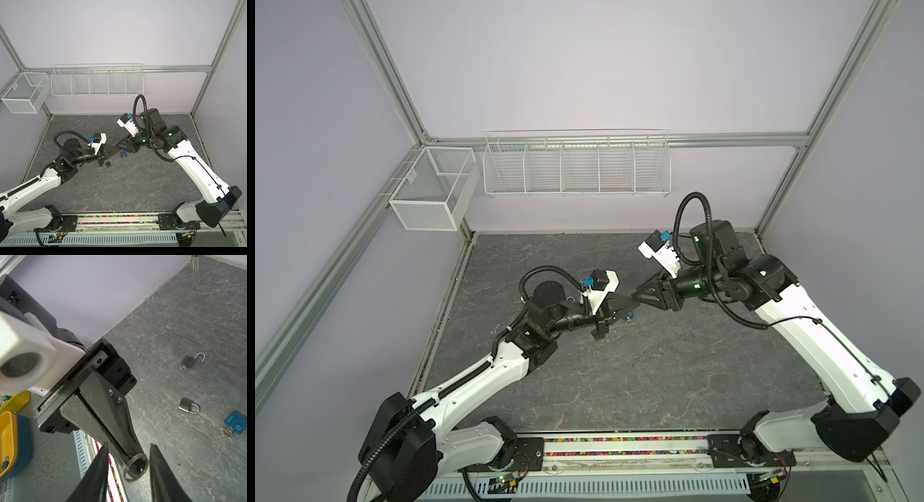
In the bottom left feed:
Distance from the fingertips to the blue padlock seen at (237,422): 35.0 centimetres.
